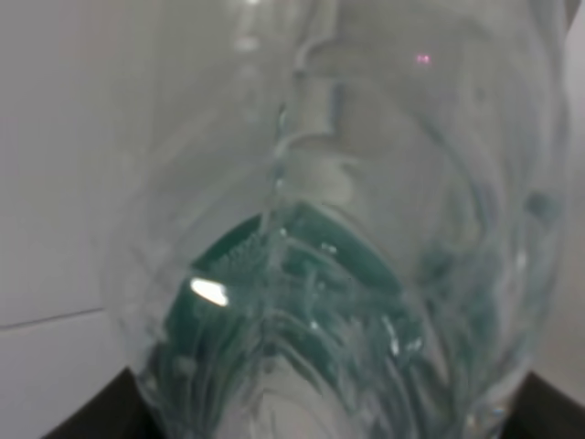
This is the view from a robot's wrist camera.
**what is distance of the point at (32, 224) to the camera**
0.252m

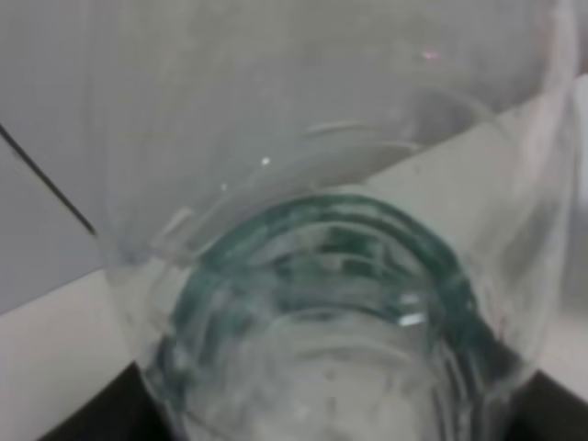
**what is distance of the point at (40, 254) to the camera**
0.313m

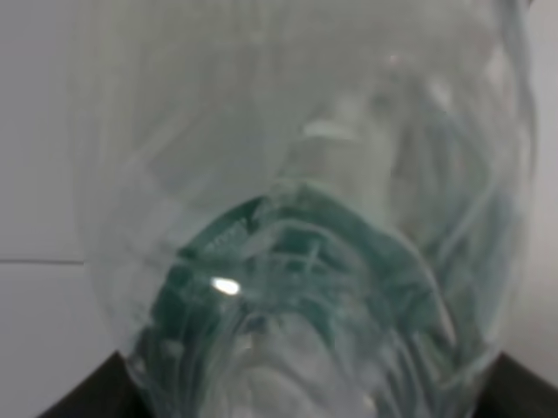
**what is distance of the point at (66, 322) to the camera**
0.294m

